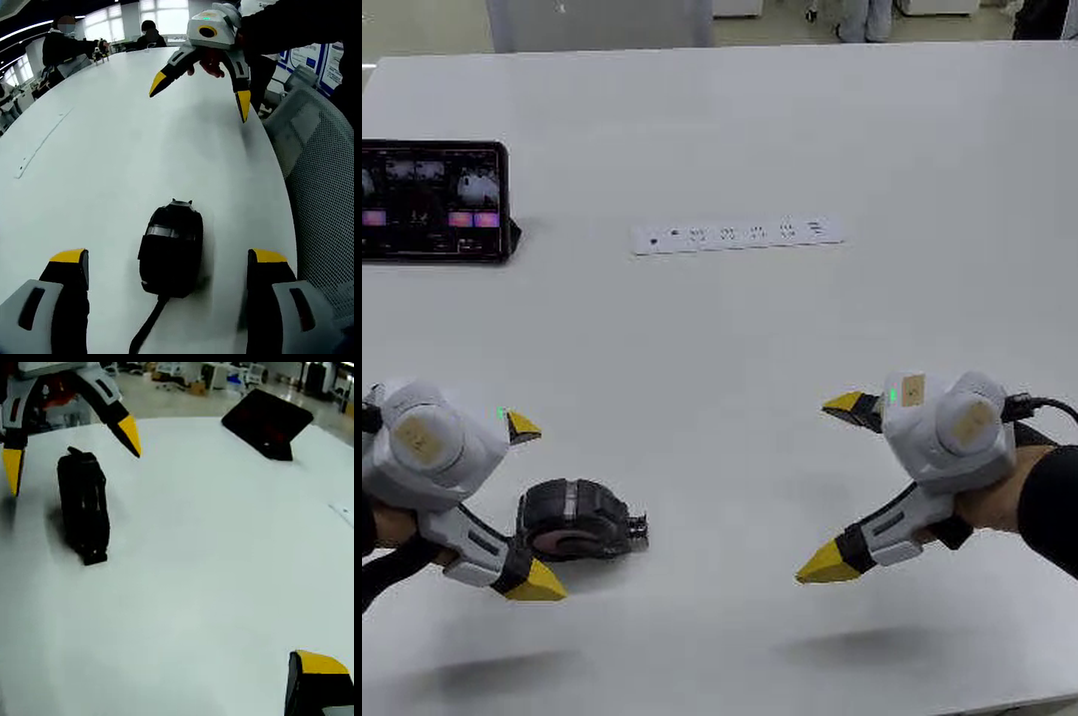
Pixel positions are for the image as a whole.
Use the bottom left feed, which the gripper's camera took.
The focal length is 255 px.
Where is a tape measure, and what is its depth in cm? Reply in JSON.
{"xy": [83, 506], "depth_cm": 23.7}
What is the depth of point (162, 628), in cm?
20.3
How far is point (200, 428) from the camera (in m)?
0.585
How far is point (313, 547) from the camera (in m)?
0.281
